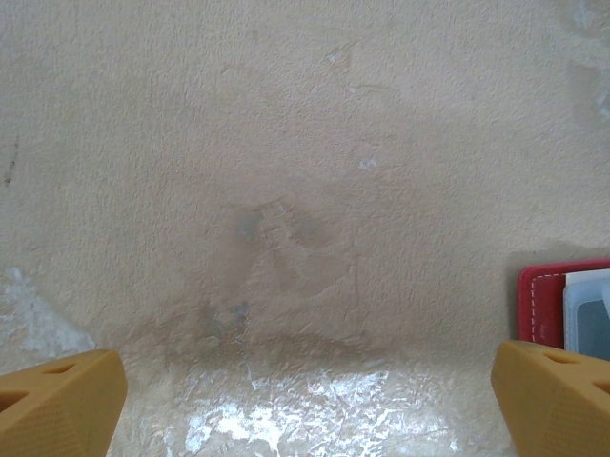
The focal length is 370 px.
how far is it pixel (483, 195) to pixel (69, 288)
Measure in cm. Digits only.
13.6
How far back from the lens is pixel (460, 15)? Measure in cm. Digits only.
12.2
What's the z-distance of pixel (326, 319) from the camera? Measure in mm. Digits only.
120
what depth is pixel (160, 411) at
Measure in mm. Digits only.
116
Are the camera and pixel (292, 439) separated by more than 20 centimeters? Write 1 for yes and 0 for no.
0
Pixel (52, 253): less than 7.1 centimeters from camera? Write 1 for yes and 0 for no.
0
